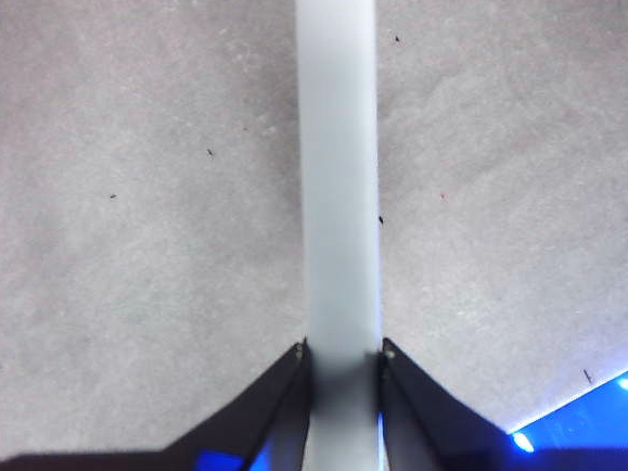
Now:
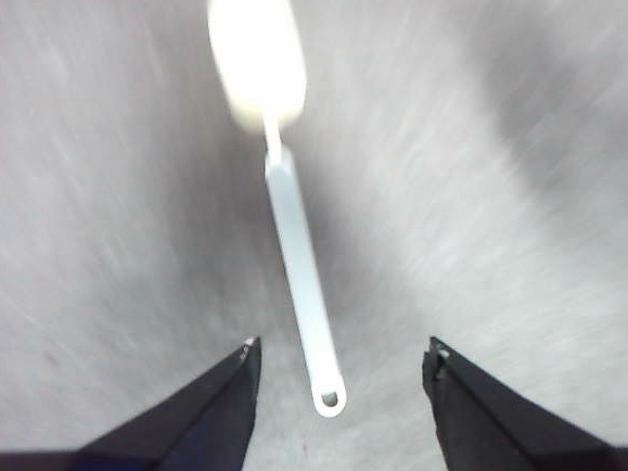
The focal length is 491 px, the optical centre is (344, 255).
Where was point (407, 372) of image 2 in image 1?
[534, 116]
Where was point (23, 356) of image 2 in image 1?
[188, 156]
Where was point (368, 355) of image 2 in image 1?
[492, 106]
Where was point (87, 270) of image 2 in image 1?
[219, 76]
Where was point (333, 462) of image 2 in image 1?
[471, 207]
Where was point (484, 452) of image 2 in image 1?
on the gripper
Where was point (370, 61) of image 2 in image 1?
out of view
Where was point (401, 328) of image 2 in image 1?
[524, 74]
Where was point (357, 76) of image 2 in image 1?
out of view
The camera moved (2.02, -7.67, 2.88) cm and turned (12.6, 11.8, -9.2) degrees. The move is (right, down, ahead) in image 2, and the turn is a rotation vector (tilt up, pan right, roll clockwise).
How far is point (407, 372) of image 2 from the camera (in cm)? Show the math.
Same point in image 1: (534, 116)
Lens distortion: small
With the camera's turn undone = (534, 116) rotated by (-12.6, -11.8, 9.2) degrees = (431, 253)
Disparity in y = 253 - 372 = -119 px
Pixels from centre = 253 - 255 = -2 px
Depth = (focal length × move down - pixels from centre × move ahead) / disparity = (491 × (-7.67) - (-2) × 2.88) / (-119) = (-3765.97 - (-5.76)) / (-119) = -3760.21 / (-119) = 31.6 cm
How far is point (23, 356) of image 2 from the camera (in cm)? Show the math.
Same point in image 1: (188, 156)
Lens distortion: small
With the camera's turn undone = (188, 156) rotated by (-12.6, -11.8, 9.2) degrees = (84, 228)
Disparity in y = 228 - 356 = -128 px
Pixels from centre = 228 - 255 = -27 px
Depth = (focal length × move down - pixels from centre × move ahead) / disparity = (491 × (-7.67) - (-27) × 2.88) / (-128) = (-3765.97 - (-77.76)) / (-128) = -3688.21 / (-128) = 28.8 cm
